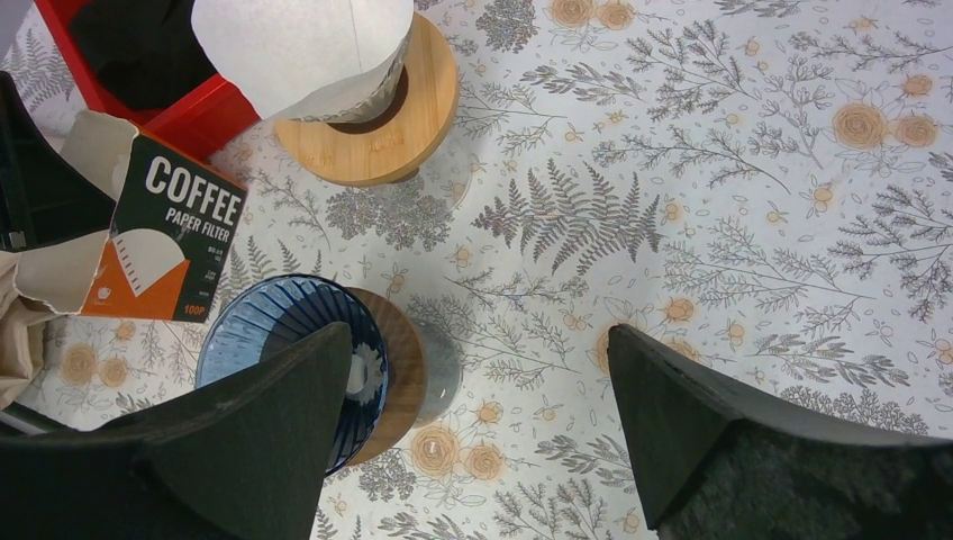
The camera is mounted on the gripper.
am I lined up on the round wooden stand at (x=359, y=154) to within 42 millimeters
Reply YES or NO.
NO
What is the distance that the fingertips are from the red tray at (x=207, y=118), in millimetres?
396 millimeters in a straight line.
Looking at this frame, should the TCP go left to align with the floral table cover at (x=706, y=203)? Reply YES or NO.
NO
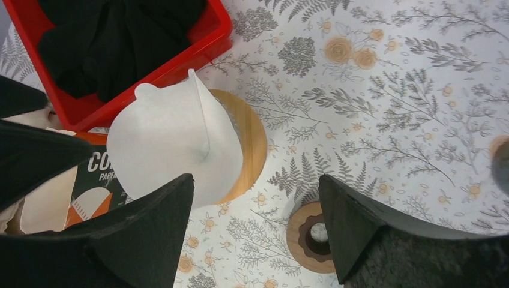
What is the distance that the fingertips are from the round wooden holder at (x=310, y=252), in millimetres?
260 millimeters in a straight line.
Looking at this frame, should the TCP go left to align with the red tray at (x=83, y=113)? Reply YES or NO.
YES
